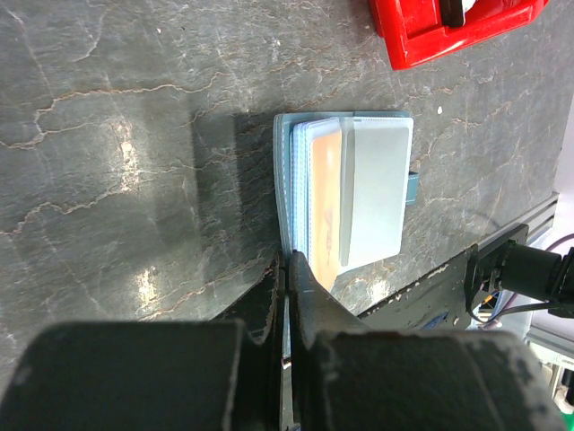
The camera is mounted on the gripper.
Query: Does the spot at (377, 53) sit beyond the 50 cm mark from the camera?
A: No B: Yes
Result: A
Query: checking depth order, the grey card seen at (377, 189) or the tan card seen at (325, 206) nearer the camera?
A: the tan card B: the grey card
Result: A
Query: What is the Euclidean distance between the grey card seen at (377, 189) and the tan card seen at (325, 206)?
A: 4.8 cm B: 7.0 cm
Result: B
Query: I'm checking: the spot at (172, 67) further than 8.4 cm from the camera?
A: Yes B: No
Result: A
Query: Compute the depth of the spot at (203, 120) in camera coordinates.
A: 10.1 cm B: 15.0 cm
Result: B
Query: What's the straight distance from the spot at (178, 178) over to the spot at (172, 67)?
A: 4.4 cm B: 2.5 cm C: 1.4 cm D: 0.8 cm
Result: A
